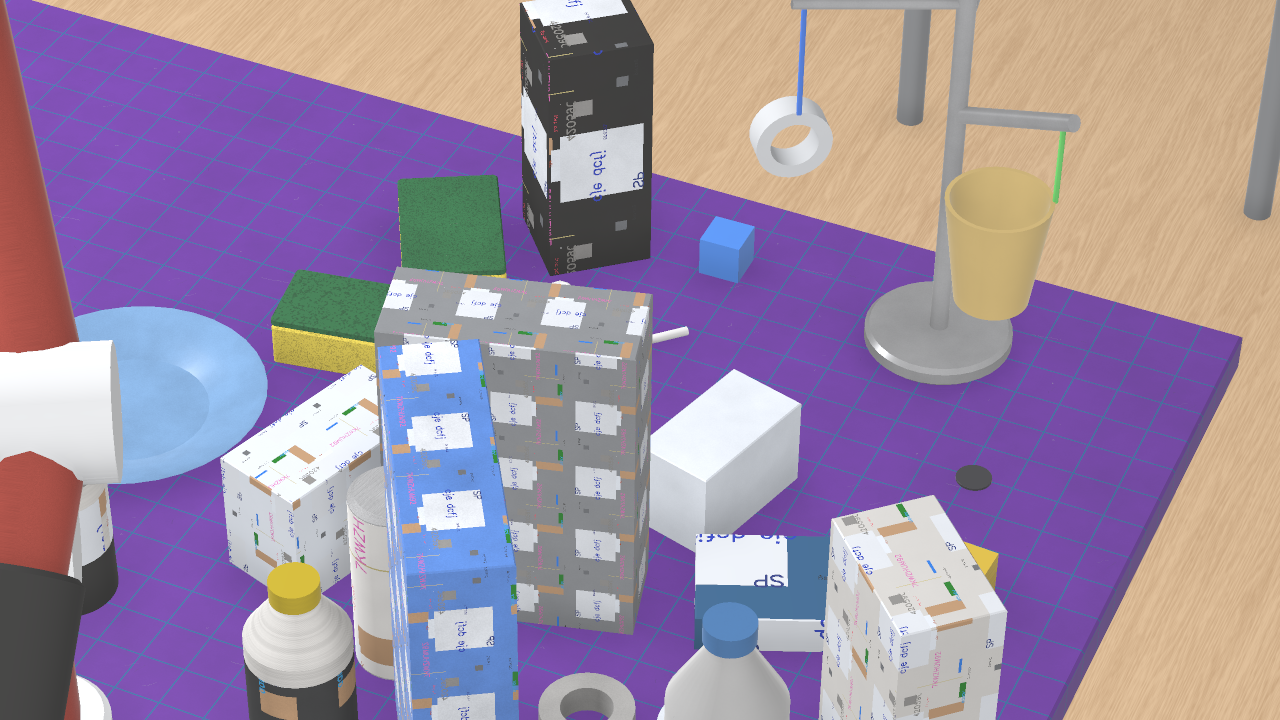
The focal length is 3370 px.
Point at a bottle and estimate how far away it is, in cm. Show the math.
Position in the image: (299, 651)
Edge pixels: (243, 645), (352, 639)
Apparent size = sqrt((352 - 243)^2 + (645 - 639)^2) = 109 px
Physical size ≈ 6.2 cm
Distance = focal length * physical size / apparent size = 3370 * 6.2 / 109 = 191.7 cm
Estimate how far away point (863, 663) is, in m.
1.91
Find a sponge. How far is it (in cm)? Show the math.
Position in the image: (452, 225)
Edge pixels: (400, 230), (501, 226)
Apparent size = sqrt((501 - 400)^2 + (230 - 226)^2) = 101 px
Physical size ≈ 7.0 cm
Distance = focal length * physical size / apparent size = 3370 * 7.0 / 101 = 233.6 cm
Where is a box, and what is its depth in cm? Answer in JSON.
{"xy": [447, 537], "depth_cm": 172.7}
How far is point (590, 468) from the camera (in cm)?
198.5
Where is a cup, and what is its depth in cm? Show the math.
Position in the image: (996, 239)
Edge pixels: (1000, 167), (1000, 319)
Apparent size = 319 - 167 = 152 px
Physical size ≈ 9.7 cm
Distance = focal length * physical size / apparent size = 3370 * 9.7 / 152 = 215.1 cm
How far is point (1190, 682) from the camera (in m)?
2.92
